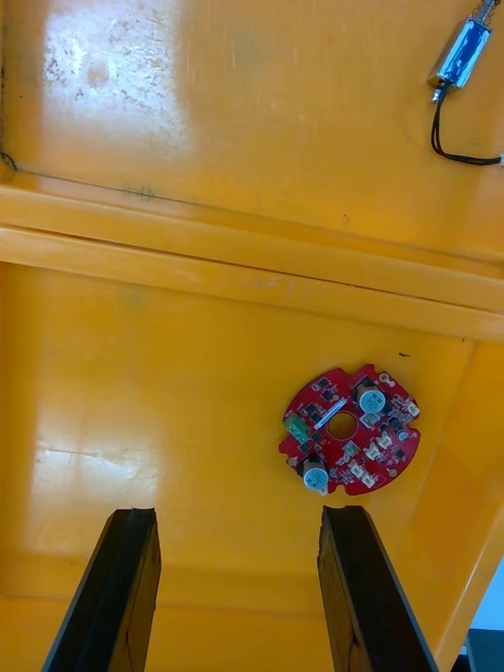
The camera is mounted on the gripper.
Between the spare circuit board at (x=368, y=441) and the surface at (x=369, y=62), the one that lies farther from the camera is the spare circuit board at (x=368, y=441).
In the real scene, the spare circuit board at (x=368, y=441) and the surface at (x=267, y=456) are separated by 3 in, point to point.
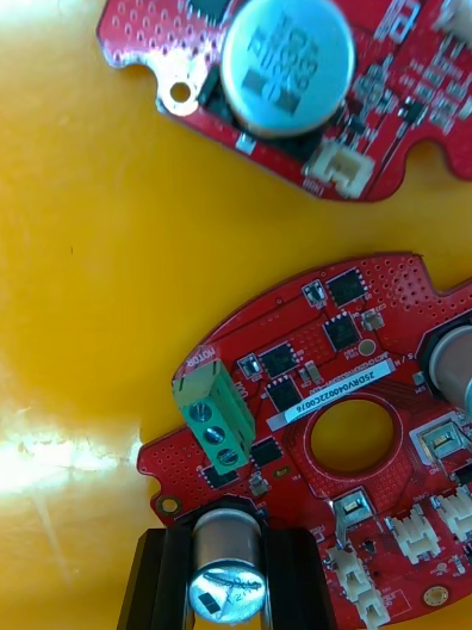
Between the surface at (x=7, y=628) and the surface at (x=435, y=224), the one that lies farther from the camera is the surface at (x=7, y=628).
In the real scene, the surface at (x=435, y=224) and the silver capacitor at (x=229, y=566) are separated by 3 in, point to point.
